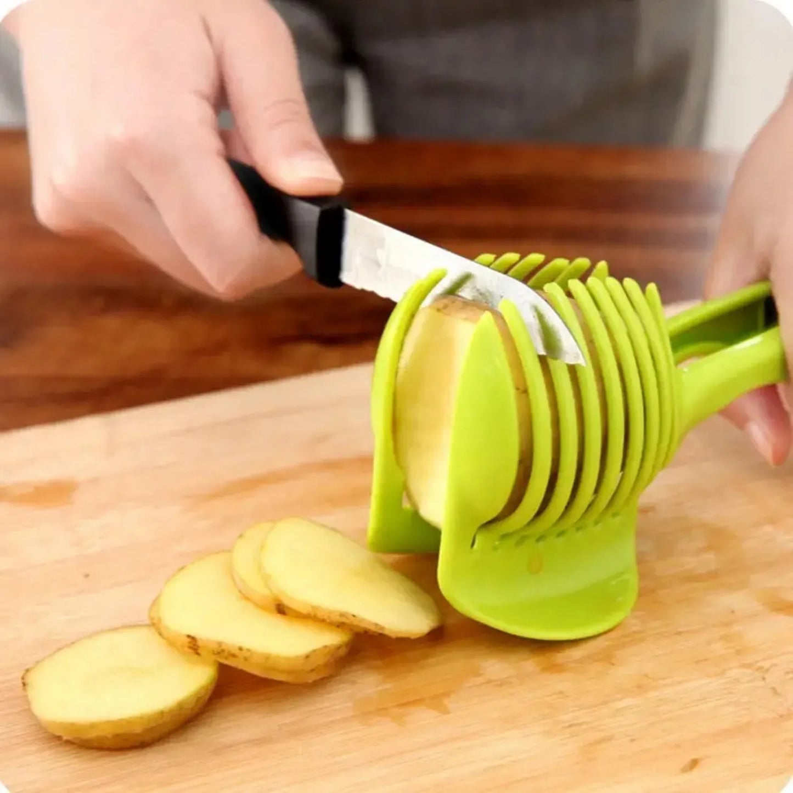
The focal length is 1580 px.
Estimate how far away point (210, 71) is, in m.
0.52
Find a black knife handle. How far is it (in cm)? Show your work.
Location: (298, 224)
Edges: (228, 160), (341, 265)
Span in the image = √((341 − 228)² + (265 − 160)²) = 154 px
Real span ≈ 4.8 cm
Distance = focal length × real span / span in the image = 1580 × 4.8 / 154 = 49.2 cm
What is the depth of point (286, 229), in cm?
50.1
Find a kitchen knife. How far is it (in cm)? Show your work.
Location: (392, 259)
Edges: (228, 162), (583, 354)
Span in the image = √((583 − 228)² + (354 − 162)²) = 404 px
Real span ≈ 12.1 cm
Distance = focal length × real span / span in the image = 1580 × 12.1 / 404 = 47.3 cm
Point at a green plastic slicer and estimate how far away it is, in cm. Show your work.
Location: (596, 457)
Edges: (441, 590), (764, 282)
Span in the image = √((764 − 441)² + (590 − 282)²) = 446 px
Real span ≈ 12.8 cm
Distance = focal length × real span / span in the image = 1580 × 12.8 / 446 = 45.3 cm
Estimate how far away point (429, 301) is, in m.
0.45
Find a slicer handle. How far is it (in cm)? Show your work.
Location: (727, 349)
Edges: (682, 429), (770, 286)
Span in the image = √((770 − 682)² + (429 − 286)²) = 168 px
Real span ≈ 5.1 cm
Distance = focal length × real span / span in the image = 1580 × 5.1 / 168 = 48.0 cm
